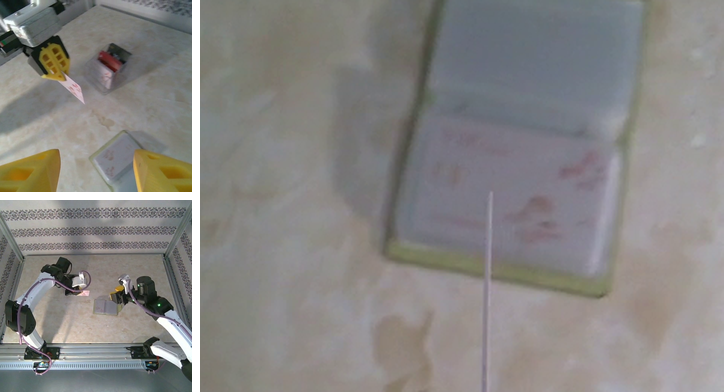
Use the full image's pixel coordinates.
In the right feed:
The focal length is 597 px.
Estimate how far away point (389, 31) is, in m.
0.301
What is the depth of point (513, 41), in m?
0.293
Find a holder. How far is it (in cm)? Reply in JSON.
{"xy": [519, 119], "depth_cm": 28.3}
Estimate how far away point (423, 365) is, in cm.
27.1
